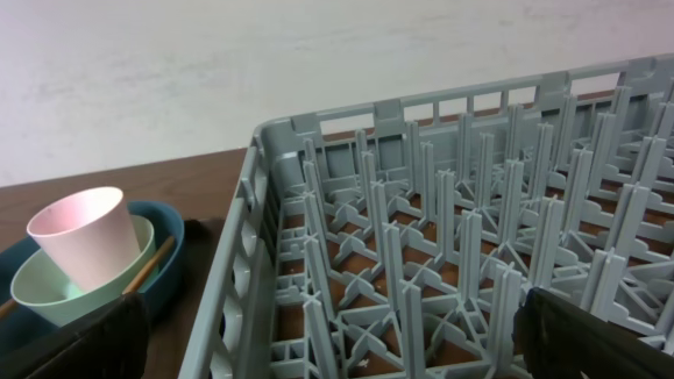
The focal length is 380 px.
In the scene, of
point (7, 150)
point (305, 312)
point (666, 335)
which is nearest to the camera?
point (305, 312)

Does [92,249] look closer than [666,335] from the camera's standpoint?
No

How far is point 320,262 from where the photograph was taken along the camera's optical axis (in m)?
0.253

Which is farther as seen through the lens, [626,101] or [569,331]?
[626,101]

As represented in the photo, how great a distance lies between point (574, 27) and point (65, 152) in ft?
2.713

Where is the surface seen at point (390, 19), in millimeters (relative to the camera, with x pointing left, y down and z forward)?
(-77, -245, 541)

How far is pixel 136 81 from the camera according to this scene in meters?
0.566

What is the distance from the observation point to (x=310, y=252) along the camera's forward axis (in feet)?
0.809

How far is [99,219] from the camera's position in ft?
1.006

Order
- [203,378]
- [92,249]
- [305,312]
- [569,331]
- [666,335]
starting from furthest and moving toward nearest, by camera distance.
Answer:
[92,249]
[666,335]
[305,312]
[203,378]
[569,331]

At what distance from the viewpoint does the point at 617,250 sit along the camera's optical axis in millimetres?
266

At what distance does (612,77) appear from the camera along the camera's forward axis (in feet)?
1.971

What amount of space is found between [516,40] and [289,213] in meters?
0.428

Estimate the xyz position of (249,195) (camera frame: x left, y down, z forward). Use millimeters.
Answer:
(73, 5, 316)

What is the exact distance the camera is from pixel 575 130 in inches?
17.46

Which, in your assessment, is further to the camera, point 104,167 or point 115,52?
point 104,167

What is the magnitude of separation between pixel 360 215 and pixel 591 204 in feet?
0.692

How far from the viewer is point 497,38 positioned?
561mm

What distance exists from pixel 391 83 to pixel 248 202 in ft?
1.183

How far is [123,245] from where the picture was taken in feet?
1.082

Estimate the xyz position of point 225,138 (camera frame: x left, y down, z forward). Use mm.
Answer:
(185, -84, 619)

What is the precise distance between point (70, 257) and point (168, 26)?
367mm

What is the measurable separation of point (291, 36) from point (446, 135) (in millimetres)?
275
